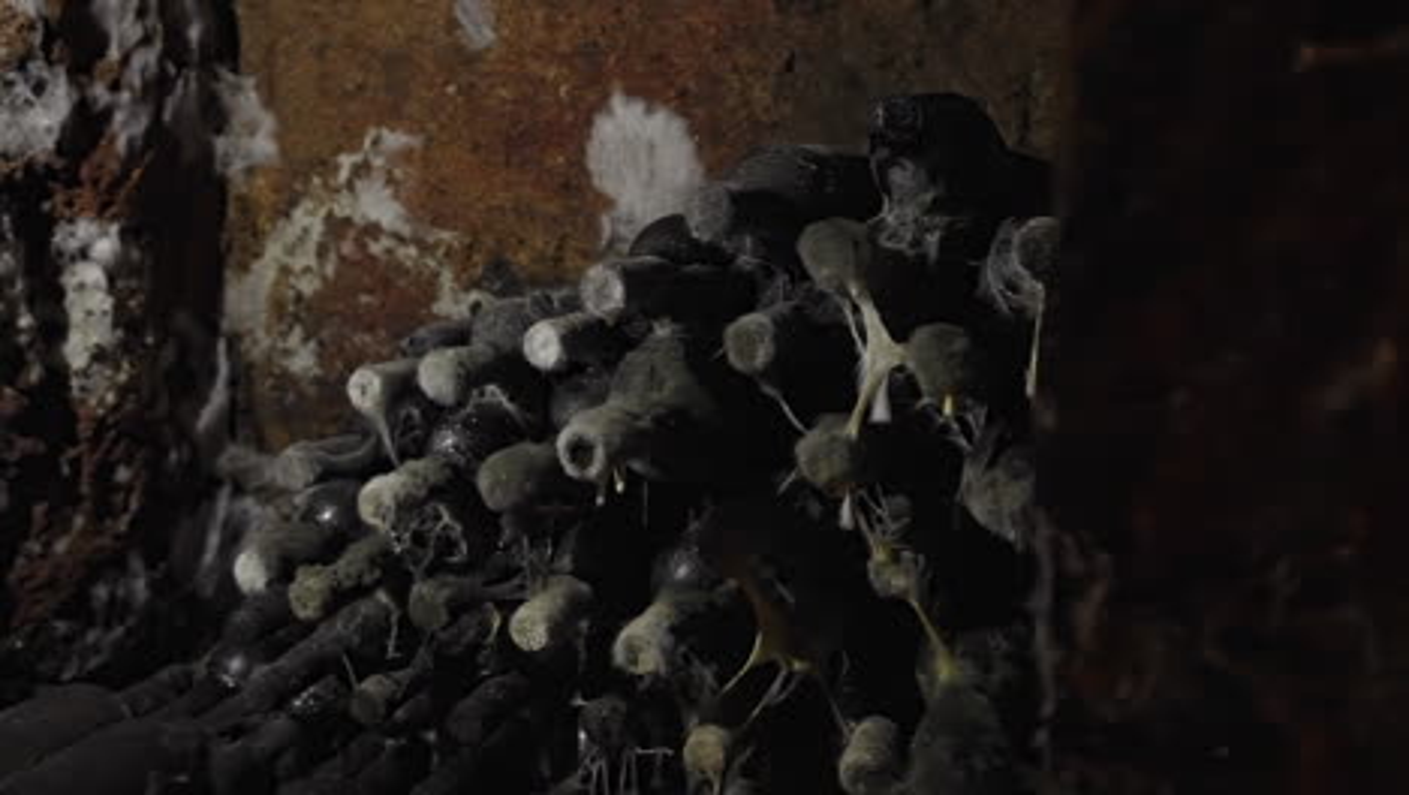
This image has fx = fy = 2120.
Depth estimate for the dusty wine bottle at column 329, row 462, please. 1.31 m
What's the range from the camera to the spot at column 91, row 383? 1.43 m
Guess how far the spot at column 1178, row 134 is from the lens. 0.83 m
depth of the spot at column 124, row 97 1.42 m
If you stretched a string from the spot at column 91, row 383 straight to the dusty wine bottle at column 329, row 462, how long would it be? 0.22 m
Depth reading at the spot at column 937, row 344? 1.11 m
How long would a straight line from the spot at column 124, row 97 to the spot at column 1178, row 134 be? 0.83 m
